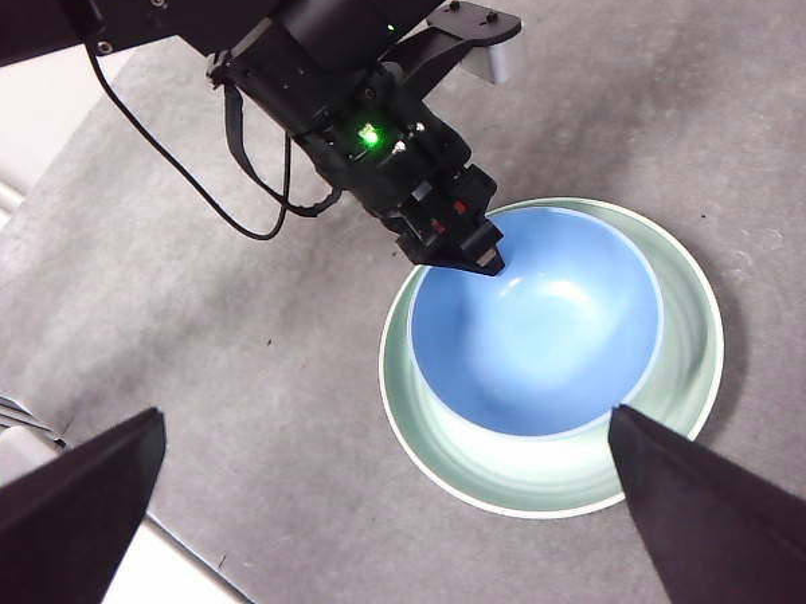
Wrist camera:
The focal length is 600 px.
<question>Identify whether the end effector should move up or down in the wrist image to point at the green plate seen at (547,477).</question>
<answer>down</answer>
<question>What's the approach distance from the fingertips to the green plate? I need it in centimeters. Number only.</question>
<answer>17.0</answer>
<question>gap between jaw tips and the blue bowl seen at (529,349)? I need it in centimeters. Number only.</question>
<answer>26.3</answer>
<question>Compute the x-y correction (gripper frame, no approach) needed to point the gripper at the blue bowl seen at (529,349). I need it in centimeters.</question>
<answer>right: 8.7, down: 10.2</answer>
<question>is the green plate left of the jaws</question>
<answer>no</answer>
